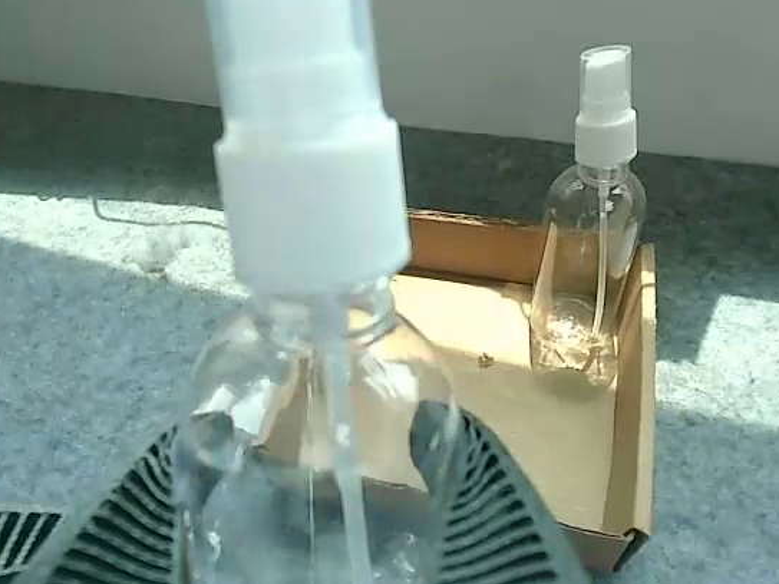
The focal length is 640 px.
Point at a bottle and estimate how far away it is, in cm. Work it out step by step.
Location: (596, 201)
Edges: (562, 393), (624, 46)
Size in the image = sqrt((624 - 562)**2 + (393 - 46)**2) = 352 px
Physical size ~ 15.8 cm
Distance = focal length * physical size / size in the image = 640 * 15.8 / 352 = 28.7 cm
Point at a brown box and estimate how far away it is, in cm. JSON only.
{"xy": [462, 290], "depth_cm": 36.1}
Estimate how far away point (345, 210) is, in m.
0.09
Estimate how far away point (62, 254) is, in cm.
42.7
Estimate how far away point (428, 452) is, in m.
0.10
